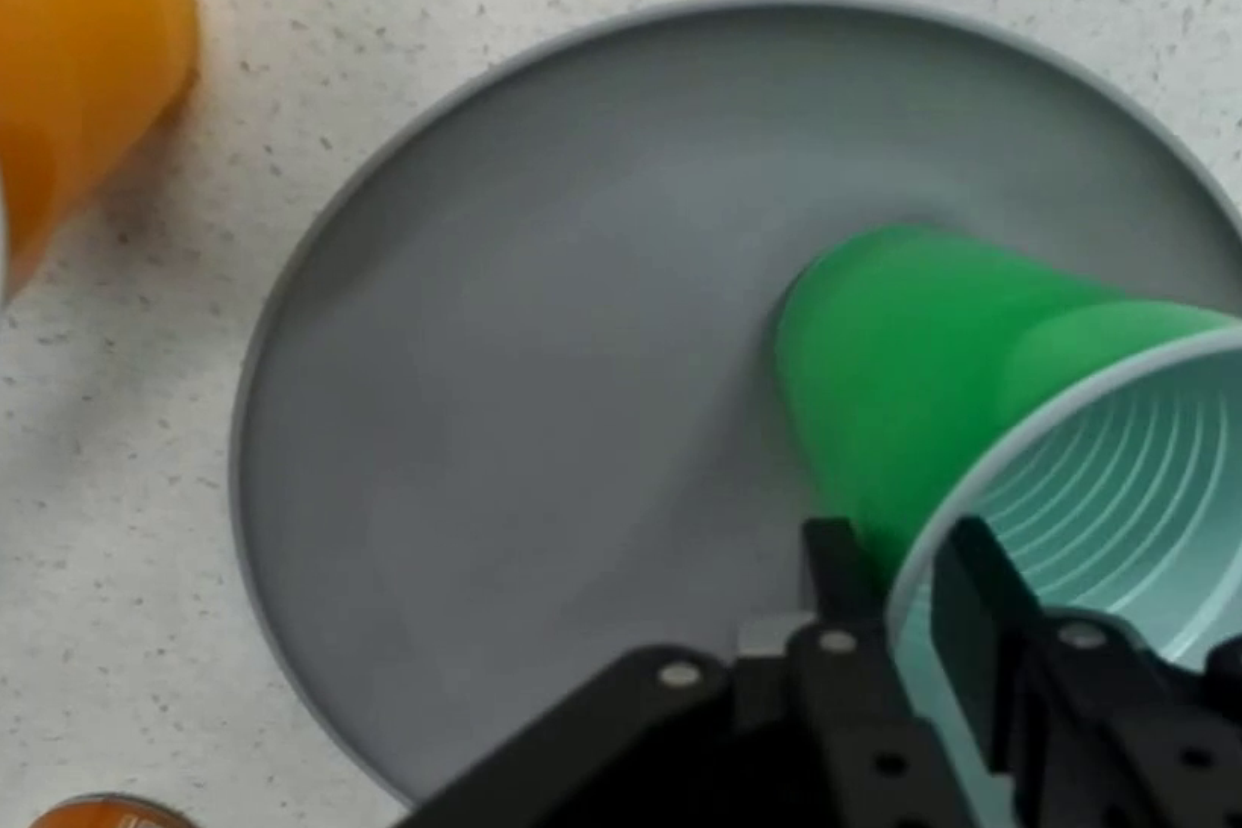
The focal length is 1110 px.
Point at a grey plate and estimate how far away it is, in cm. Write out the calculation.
Location: (523, 499)
Edges: (249, 586), (1082, 71)
Size in the image = √((1082 − 249)² + (586 − 71)²) = 979 px
Real size ≈ 23.0 cm
Distance = focal length × real size ÷ size in the image = 1110 × 23.0 ÷ 979 = 26.1 cm
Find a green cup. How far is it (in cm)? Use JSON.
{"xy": [1191, 454], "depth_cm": 21.0}
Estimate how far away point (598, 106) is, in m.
0.234
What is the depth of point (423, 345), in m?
0.263
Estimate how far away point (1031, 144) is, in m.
0.240
